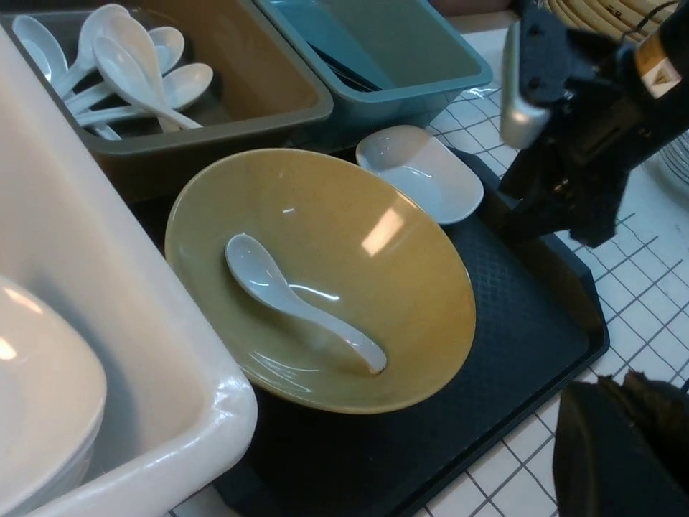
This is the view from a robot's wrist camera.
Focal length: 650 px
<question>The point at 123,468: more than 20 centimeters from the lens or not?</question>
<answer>yes</answer>
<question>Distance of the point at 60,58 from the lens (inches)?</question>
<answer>22.5 inches, roughly.</answer>
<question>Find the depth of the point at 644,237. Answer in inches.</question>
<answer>Its depth is about 31.4 inches.</answer>
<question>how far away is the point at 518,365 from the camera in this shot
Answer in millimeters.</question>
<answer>That's 572 millimeters.</answer>
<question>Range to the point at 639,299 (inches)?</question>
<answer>The point at 639,299 sits about 28.0 inches away.</answer>
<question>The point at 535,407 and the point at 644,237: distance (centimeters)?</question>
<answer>My estimate is 37.1 centimeters.</answer>
